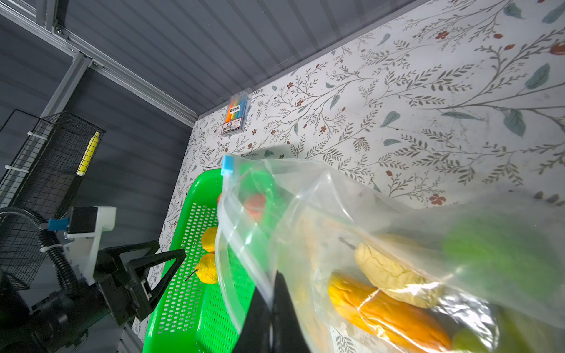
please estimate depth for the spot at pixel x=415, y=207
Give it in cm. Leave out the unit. 25.8
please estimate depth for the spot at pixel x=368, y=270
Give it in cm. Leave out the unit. 21.0
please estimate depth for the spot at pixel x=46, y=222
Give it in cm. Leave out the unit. 24.6
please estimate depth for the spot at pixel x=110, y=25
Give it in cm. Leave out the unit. 54.3
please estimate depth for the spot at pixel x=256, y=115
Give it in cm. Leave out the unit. 56.4
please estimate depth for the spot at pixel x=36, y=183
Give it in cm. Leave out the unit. 51.1
